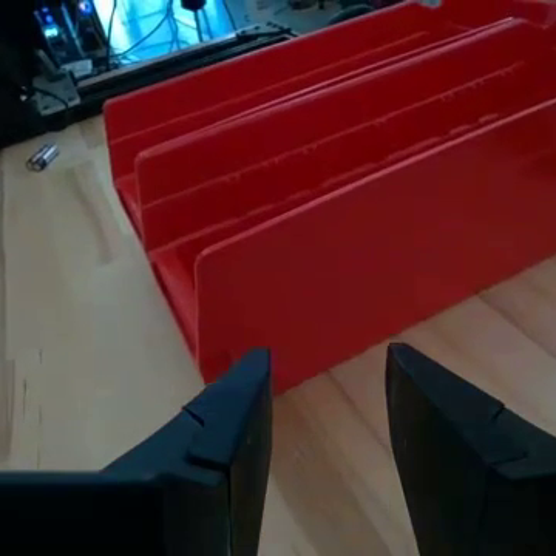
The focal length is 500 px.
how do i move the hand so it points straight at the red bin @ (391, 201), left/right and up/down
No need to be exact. Right by 4 cm, up by 2 cm
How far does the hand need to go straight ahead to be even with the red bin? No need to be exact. 10 cm
